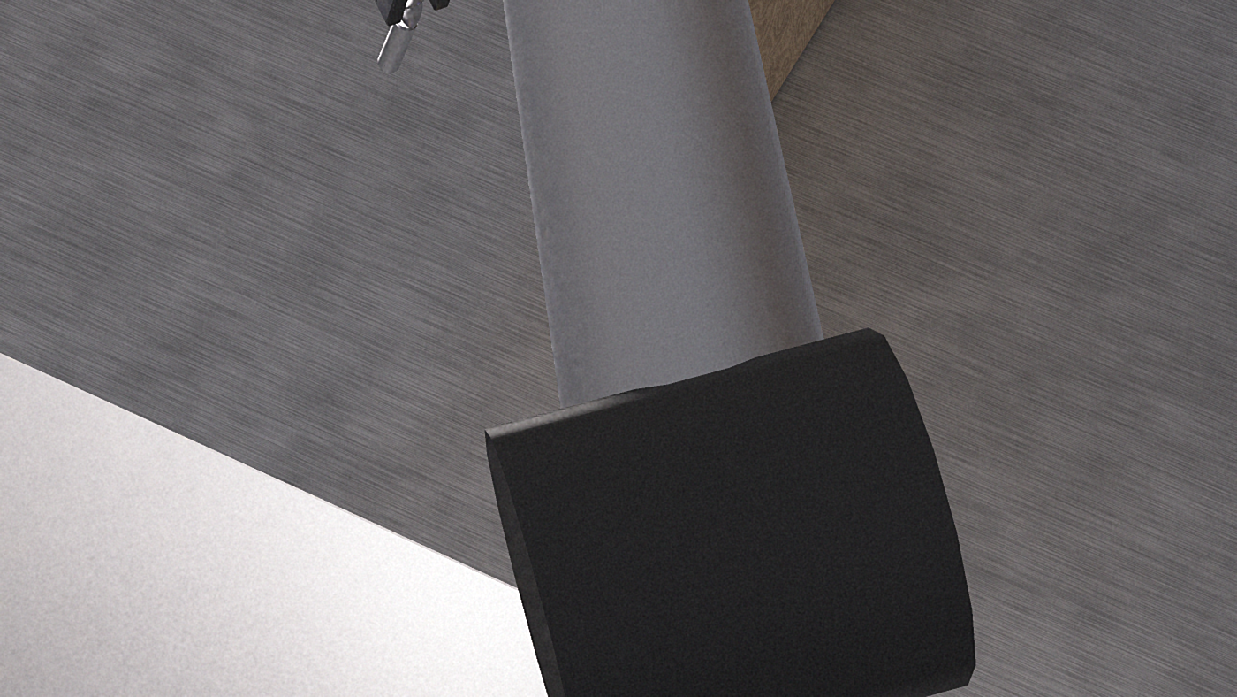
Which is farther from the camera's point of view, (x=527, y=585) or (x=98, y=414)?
(x=98, y=414)

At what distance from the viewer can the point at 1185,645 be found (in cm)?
256.5

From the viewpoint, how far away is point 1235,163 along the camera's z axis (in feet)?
9.10

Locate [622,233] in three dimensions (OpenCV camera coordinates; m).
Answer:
(0.001, -0.027, 0.879)

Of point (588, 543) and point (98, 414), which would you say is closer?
point (588, 543)

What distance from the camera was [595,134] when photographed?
90.9cm

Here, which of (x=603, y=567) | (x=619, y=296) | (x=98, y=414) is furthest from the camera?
(x=98, y=414)

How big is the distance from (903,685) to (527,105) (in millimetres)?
205

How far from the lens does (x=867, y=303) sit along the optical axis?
272.7cm

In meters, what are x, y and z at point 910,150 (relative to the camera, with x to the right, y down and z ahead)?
(0.219, -0.148, 2.797)

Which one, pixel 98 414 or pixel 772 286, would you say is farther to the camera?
pixel 98 414

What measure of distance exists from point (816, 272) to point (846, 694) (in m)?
1.93

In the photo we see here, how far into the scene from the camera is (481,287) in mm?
2754

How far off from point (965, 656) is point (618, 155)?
15.9cm

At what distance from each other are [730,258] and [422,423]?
183.5cm

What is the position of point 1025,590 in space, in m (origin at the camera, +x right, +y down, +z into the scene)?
(0.283, 0.168, 2.595)

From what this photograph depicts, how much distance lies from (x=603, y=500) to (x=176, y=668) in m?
0.80

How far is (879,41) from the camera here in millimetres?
2852

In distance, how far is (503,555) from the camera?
263.3 centimetres

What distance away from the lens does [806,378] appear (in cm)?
81.9

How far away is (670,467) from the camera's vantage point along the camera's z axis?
2.638ft

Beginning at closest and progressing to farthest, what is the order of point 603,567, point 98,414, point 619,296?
point 603,567 → point 619,296 → point 98,414

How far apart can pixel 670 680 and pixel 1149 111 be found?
205.5 centimetres
